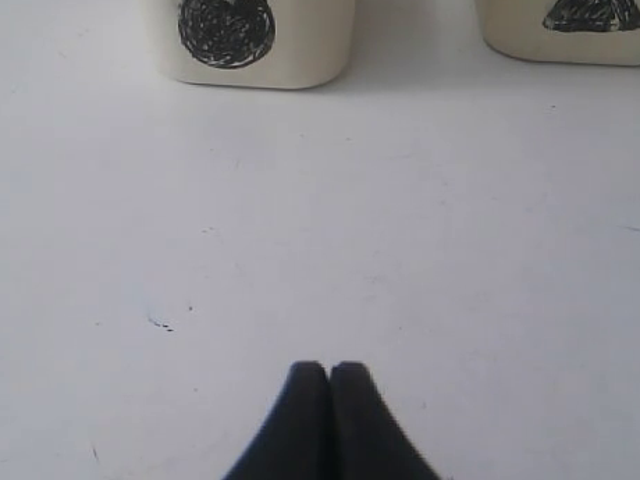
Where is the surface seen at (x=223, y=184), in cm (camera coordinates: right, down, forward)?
(-5.9, -3.4, 41.7)

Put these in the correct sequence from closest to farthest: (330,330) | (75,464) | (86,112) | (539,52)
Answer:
1. (75,464)
2. (330,330)
3. (86,112)
4. (539,52)

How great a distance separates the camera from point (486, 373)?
1.014 feet

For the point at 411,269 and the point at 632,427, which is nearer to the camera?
the point at 632,427

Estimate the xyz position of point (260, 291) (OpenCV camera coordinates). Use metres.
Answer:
(-0.030, 0.026, 0.347)

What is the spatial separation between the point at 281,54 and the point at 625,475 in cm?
33.5

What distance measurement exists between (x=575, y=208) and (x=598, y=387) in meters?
0.13

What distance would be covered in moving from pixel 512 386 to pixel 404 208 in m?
0.13

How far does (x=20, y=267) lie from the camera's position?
0.36 metres

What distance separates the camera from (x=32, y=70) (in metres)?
0.53

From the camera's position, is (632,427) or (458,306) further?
(458,306)

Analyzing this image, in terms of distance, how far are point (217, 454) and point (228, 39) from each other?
0.976ft

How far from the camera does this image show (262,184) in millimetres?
418

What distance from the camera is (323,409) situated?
9.7 centimetres

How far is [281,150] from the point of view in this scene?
44.6cm

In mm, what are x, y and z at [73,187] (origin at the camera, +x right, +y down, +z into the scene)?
(-149, -32, 413)

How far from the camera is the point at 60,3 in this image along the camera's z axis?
2.052 feet

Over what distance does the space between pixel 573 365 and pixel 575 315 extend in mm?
32

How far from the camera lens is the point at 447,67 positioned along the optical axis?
54.0cm

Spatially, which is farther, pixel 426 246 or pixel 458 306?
pixel 426 246

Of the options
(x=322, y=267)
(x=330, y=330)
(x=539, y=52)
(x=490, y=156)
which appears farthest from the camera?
(x=539, y=52)

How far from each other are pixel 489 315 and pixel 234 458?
0.463 ft

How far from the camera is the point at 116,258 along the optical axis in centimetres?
36.5
